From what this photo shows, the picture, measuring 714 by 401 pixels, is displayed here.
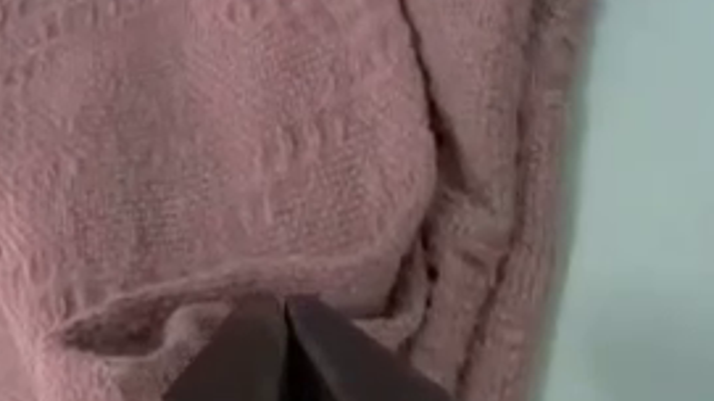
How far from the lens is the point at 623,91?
0.163 metres

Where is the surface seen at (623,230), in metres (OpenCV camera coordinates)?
(0.045, 0.005, 0.160)

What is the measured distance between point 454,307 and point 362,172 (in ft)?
0.093

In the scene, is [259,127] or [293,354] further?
[259,127]

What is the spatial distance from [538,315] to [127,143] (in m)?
0.084

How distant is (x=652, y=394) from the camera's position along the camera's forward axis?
15.5 cm

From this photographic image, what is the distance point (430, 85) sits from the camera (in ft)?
0.528

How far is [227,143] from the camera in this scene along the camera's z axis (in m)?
0.166

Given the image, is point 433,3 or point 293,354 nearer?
point 293,354

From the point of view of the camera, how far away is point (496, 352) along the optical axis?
6.19 inches

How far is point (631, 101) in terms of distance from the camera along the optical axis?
0.534 ft

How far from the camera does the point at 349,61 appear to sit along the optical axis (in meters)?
0.164

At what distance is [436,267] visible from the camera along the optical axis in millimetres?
155

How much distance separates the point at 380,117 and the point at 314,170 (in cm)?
1.5

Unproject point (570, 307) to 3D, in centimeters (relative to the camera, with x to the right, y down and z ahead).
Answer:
(3.7, 1.9, 16.3)

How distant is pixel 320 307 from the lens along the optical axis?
0.103m

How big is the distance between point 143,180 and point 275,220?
2.9cm

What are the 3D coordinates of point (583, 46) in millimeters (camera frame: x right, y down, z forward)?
(41, -29, 168)

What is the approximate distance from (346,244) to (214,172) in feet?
0.102
